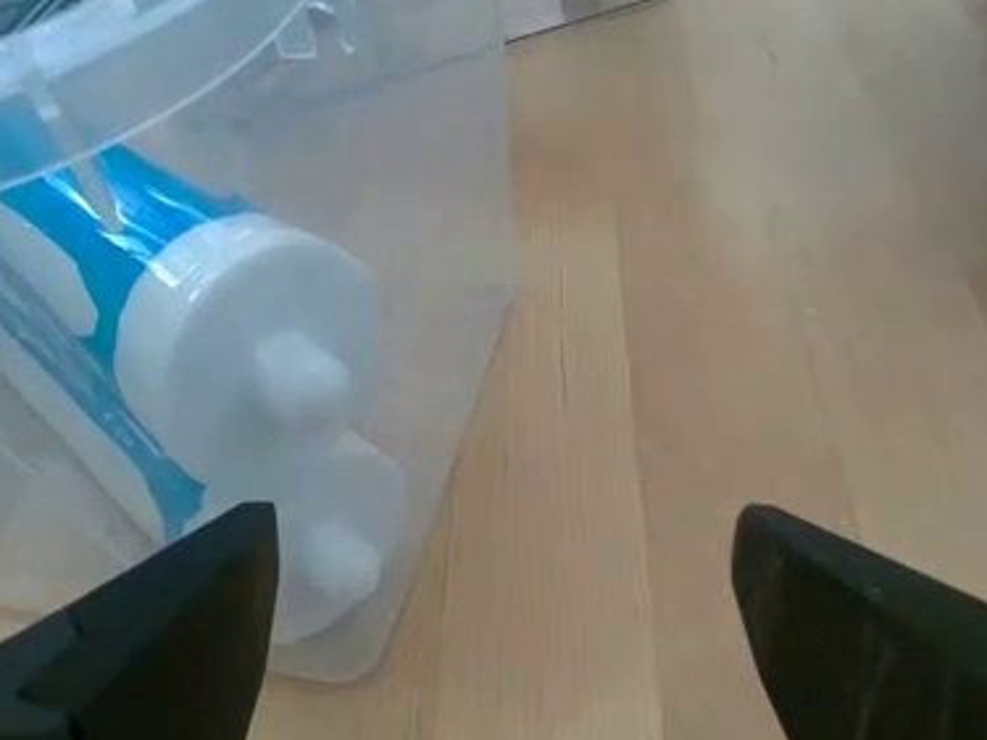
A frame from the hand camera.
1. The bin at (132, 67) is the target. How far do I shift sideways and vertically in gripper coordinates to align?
Left by 4.8 cm; up by 6.1 cm.
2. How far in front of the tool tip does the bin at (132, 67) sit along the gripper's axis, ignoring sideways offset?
About 2.2 cm.
